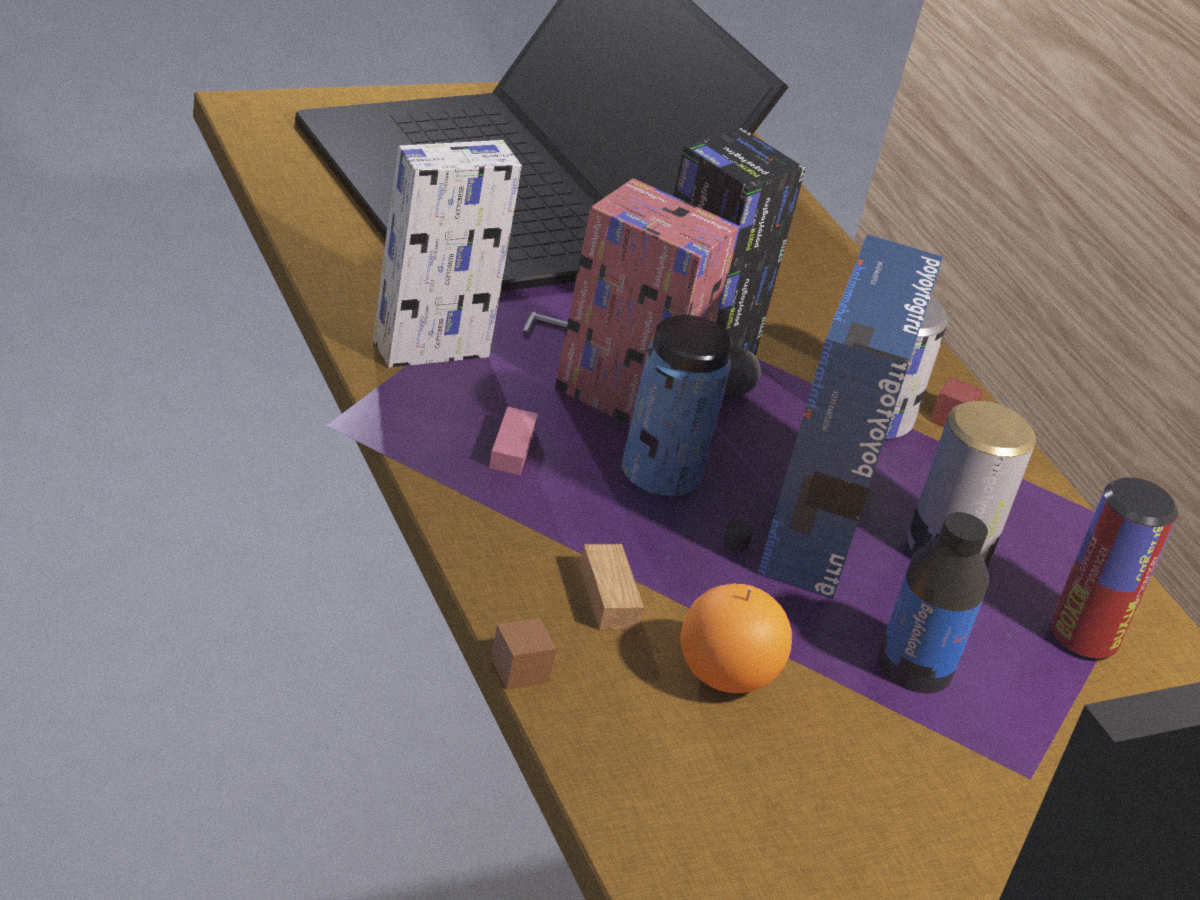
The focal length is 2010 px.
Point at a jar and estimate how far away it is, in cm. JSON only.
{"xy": [677, 405], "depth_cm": 147.6}
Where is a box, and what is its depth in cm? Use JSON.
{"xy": [445, 251], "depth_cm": 155.7}
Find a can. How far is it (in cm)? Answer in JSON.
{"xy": [1113, 567], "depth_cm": 141.3}
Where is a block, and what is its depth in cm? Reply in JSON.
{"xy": [513, 441], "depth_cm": 152.8}
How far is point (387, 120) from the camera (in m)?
1.91
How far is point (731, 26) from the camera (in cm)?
428.2
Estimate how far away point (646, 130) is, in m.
1.83
